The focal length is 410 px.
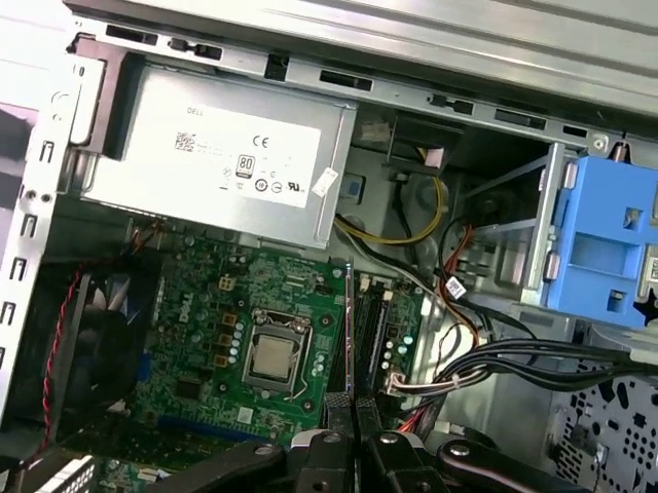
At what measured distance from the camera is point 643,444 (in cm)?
28.0

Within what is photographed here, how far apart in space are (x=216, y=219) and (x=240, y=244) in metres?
0.143

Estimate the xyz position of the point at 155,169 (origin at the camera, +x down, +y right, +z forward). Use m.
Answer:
(-0.043, -0.091, 0.215)

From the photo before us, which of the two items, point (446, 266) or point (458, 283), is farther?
point (446, 266)

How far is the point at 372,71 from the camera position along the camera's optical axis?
20.6cm

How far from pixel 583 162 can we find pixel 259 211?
168 millimetres

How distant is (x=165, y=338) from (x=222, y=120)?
0.217 metres

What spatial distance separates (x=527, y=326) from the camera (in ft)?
1.007

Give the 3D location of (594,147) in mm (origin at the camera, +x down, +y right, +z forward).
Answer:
(-53, 138, 208)

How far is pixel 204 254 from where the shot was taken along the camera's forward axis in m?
0.355

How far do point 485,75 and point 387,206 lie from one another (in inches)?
6.99

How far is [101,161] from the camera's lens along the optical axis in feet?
0.704

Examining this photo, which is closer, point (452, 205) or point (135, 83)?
point (135, 83)

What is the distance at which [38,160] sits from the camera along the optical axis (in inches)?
7.90

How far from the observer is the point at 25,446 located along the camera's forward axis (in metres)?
0.217

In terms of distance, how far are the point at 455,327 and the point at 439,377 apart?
79 mm

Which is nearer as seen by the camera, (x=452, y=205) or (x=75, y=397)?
(x=75, y=397)

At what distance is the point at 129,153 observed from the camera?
0.215 meters

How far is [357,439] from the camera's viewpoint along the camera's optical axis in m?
0.122

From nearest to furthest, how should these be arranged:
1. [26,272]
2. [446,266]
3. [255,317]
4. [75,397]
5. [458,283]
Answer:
[26,272]
[75,397]
[458,283]
[446,266]
[255,317]

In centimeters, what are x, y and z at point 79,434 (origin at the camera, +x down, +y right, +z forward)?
(13.6, -18.2, 29.8)

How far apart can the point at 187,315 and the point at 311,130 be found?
21.5 centimetres

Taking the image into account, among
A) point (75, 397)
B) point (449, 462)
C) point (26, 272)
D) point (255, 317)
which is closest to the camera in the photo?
point (449, 462)
